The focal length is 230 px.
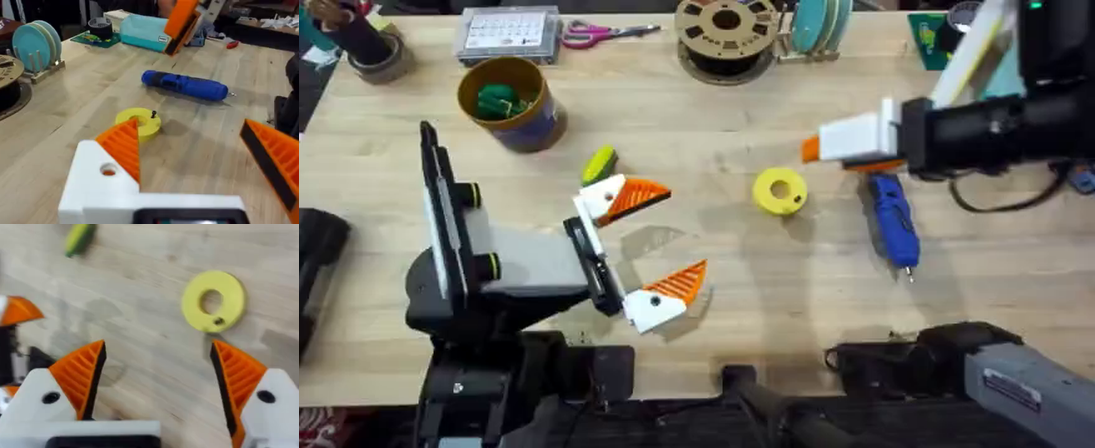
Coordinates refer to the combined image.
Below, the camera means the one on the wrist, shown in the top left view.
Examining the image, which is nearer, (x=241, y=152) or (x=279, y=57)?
(x=241, y=152)

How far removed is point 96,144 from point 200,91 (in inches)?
16.13

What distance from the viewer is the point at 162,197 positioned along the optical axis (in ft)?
0.34

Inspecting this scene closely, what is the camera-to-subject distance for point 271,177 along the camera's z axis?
7.25 inches

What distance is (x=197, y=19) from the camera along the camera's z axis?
35.1 centimetres

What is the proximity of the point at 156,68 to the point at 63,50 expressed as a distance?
324mm

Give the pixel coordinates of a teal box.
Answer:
[145,32]

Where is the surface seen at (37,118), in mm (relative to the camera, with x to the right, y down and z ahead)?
(-225, 13, 445)

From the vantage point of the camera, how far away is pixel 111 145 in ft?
0.51

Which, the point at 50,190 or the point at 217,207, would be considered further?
the point at 50,190

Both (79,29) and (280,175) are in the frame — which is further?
(79,29)

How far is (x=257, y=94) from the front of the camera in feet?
1.90

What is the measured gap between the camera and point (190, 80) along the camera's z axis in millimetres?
532

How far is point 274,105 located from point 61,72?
54.3 centimetres

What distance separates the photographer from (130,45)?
2.680 feet

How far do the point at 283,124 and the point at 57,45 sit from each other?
0.55 meters

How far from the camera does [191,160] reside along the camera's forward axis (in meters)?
0.38

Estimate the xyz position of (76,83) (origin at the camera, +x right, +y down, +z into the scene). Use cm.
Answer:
(-18.7, -7.4, 57.0)
